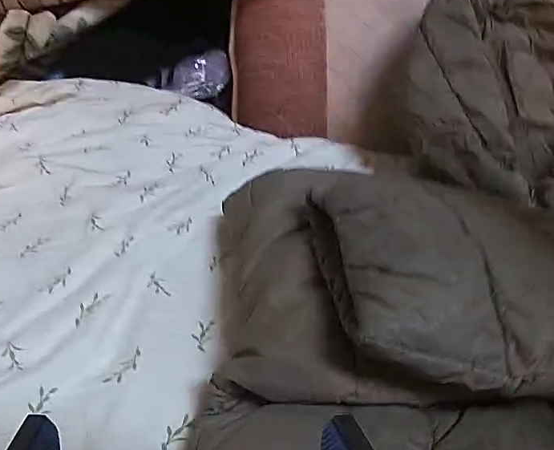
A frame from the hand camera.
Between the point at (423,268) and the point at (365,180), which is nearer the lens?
Measured from the camera, the closer of the point at (365,180) and the point at (423,268) is the point at (423,268).

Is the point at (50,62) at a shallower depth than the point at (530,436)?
no

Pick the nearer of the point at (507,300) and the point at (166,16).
Of the point at (507,300) and the point at (166,16), nearest the camera position is the point at (507,300).

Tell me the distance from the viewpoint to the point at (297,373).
The point at (297,373) has a depth from the camera of 212 millimetres.

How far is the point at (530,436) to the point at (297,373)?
The actual distance between the point at (530,436) and the point at (297,373) is close to 127 millimetres.

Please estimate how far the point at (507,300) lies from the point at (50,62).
The distance from the point at (507,300) to the point at (50,62) is 583 millimetres.

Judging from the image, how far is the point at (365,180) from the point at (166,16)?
The point at (365,180) and the point at (166,16) are 467 millimetres apart.

